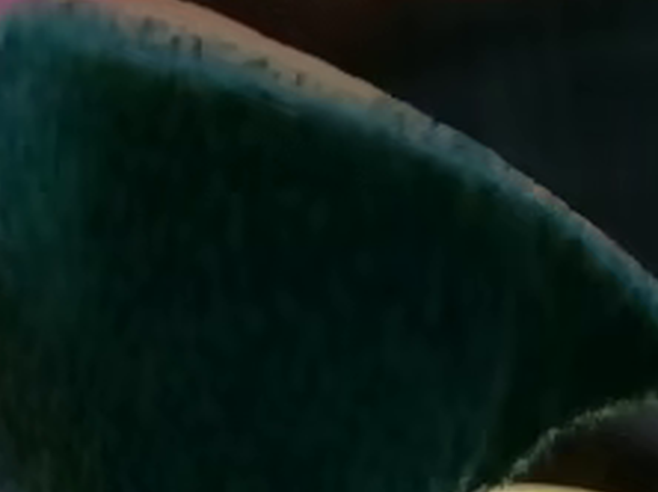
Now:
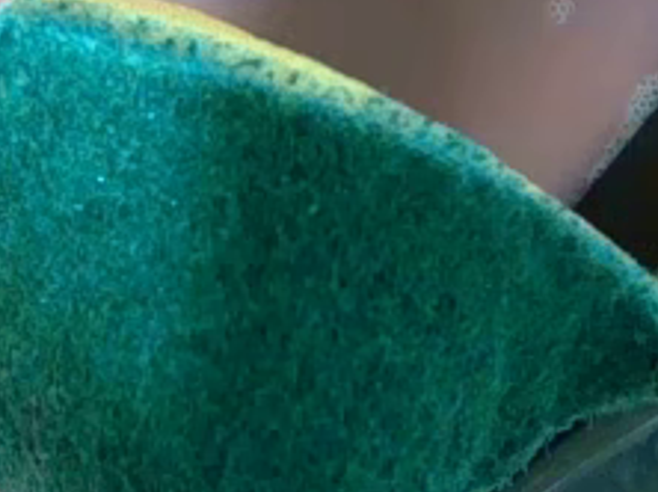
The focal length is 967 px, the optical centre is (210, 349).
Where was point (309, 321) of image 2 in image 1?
moved
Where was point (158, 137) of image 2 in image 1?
moved
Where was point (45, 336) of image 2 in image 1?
moved
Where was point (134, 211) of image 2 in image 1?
moved
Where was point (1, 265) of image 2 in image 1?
moved
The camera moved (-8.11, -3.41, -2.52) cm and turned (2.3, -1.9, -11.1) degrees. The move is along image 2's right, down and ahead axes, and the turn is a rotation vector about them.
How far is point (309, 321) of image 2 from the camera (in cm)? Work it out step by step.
Same point in image 1: it moved, so can't triangulate
Depth ≈ 6.8 cm
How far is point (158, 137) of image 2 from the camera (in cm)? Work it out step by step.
Same point in image 1: it moved, so can't triangulate
Depth ≈ 6.7 cm
